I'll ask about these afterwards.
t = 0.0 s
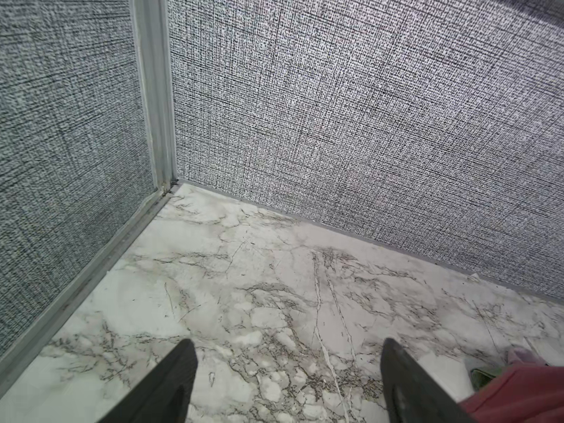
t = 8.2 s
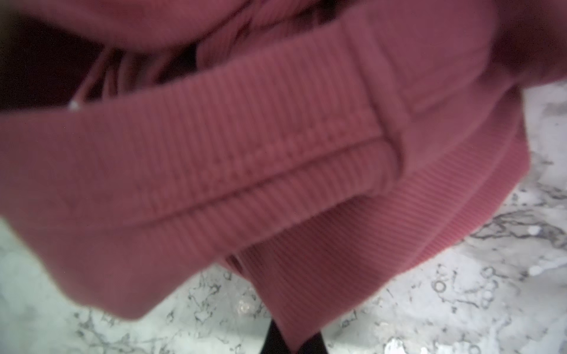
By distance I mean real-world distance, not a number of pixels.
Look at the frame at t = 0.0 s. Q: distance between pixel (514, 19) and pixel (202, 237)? ~23.8 inches
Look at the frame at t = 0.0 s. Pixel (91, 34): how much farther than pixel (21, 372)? Approximately 2.5 inches.
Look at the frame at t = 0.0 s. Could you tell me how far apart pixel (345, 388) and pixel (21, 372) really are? It comes to 16.1 inches.
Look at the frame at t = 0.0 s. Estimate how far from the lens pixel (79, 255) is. It's roughly 16.1 inches from the lens.
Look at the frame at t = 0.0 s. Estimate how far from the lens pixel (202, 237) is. 18.5 inches.
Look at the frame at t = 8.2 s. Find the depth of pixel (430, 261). I'd estimate 3.8 inches.
